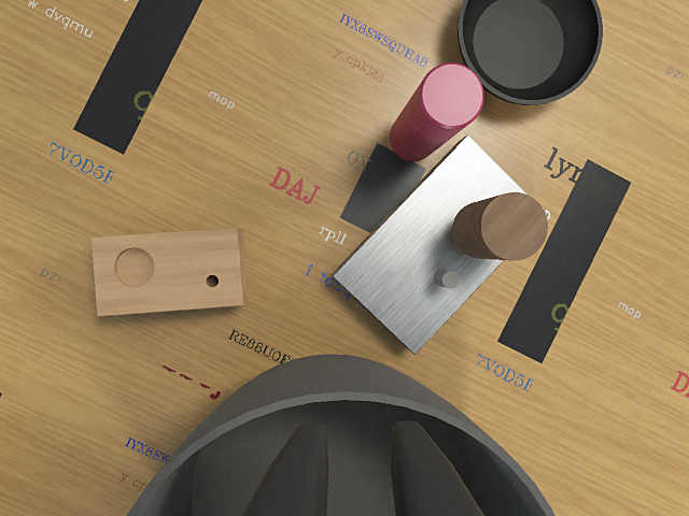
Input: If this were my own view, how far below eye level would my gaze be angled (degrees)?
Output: 86 deg.
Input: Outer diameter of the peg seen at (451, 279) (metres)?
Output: 0.010 m.
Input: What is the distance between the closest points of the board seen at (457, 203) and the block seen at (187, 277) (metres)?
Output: 0.050 m.
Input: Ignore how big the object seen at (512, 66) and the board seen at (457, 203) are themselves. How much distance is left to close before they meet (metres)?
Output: 0.027 m.
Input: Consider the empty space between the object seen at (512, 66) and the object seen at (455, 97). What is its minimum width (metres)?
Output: 0.029 m.
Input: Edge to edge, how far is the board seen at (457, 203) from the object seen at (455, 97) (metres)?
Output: 0.007 m.
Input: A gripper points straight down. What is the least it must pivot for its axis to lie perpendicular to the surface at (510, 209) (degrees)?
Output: 0 deg.
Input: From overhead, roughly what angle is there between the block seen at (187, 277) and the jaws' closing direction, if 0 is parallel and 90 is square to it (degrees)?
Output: 2 deg.
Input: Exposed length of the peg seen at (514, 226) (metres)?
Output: 0.049 m.
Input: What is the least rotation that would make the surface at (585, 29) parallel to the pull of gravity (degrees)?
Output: 33 deg.
